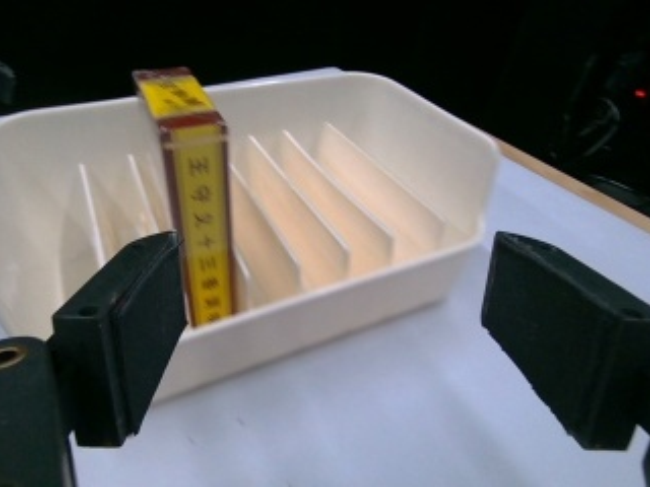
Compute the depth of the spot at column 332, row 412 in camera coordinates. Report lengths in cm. 20 cm
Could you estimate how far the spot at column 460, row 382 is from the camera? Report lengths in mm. 218 mm
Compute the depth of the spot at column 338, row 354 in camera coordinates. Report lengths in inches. 9 in
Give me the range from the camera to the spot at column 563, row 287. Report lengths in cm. 8 cm
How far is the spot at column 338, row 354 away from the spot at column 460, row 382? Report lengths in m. 0.06 m
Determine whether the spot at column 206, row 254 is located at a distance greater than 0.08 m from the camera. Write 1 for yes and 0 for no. 1
